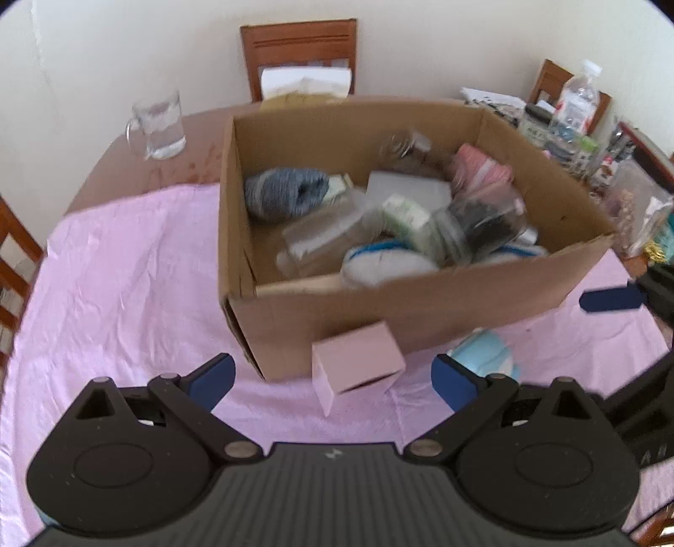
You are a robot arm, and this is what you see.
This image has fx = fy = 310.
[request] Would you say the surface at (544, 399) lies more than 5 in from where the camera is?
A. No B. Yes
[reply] A
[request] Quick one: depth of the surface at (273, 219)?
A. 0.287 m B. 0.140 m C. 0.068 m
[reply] A
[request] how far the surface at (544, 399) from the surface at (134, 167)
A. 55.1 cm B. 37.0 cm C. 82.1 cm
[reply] A
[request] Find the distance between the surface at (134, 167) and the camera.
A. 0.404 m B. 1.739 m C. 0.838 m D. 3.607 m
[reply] A
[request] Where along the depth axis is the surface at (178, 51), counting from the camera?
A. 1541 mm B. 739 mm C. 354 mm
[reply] B
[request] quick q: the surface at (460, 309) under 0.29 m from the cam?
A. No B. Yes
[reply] B
